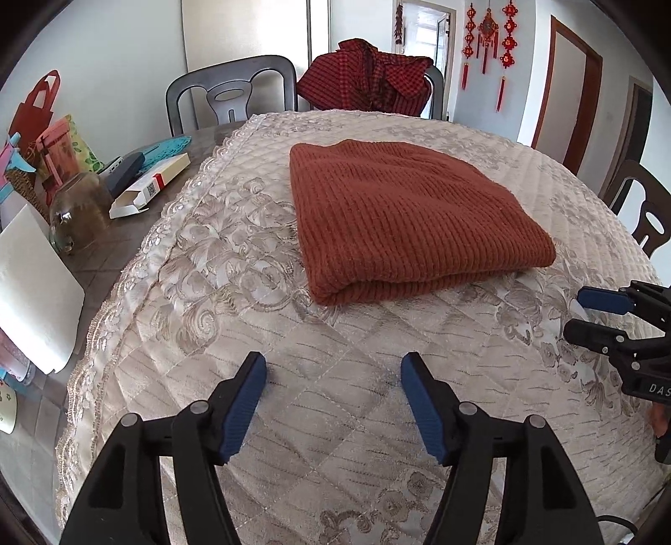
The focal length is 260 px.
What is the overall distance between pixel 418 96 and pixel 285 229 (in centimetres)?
75.2

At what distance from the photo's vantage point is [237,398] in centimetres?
8.0

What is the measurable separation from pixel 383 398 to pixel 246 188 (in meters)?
0.230

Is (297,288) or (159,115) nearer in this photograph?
(297,288)

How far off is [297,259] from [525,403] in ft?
0.548

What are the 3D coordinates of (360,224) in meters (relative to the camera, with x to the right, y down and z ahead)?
(0.015, -0.032, 0.128)

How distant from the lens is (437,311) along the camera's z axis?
143 millimetres

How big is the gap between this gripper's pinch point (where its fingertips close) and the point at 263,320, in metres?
0.042

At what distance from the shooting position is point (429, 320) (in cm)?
13.9

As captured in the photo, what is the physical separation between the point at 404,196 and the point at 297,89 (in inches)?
30.31

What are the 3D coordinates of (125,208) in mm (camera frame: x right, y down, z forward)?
(-241, -94, 222)

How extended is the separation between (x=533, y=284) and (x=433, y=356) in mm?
114

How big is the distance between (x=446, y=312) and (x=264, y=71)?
2.613 feet

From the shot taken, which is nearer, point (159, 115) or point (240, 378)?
point (240, 378)

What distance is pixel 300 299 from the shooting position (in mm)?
148

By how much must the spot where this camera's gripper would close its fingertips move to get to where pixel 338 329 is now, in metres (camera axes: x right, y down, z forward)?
(0.004, -0.013, 0.005)

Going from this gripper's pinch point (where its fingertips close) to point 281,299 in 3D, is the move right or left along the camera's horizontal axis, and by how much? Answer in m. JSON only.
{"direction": "left", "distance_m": 0.028}

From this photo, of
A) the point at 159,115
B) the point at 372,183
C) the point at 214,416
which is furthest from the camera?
the point at 159,115

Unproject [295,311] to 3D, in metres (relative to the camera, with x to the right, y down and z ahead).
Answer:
(-0.019, 0.013, 0.143)

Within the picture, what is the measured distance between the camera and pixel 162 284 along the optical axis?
0.156 m

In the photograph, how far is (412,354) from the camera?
11.2 cm

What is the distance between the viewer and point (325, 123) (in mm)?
406

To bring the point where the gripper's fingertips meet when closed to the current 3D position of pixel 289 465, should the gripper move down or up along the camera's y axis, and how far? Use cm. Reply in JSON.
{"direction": "down", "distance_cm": 4.0}

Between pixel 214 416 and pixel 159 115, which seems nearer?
pixel 214 416

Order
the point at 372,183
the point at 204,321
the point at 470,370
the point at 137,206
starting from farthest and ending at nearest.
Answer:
the point at 137,206, the point at 372,183, the point at 204,321, the point at 470,370

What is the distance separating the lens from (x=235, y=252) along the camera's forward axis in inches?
6.92

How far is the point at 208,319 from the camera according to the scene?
0.456ft
